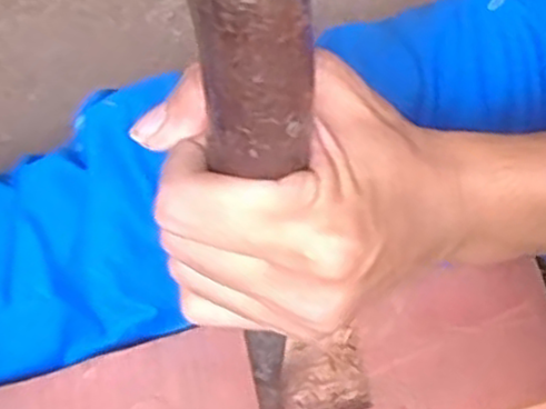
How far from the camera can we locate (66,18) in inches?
28.62

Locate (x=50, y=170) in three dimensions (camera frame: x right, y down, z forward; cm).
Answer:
(-10.7, -1.5, 43.8)

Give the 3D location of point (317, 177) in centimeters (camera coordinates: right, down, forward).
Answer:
(1.5, -0.8, 23.0)

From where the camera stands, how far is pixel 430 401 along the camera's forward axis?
368mm

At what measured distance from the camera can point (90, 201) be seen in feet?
1.363

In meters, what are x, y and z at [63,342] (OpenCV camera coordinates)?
(-0.105, 0.075, 0.443)

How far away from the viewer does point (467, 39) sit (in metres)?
0.393

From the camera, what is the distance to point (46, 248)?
0.430 m

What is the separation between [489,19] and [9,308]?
29.6 cm

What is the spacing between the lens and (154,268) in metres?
0.406

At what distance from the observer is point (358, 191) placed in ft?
0.765

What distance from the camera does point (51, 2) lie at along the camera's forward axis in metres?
0.743

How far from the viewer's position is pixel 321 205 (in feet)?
0.739
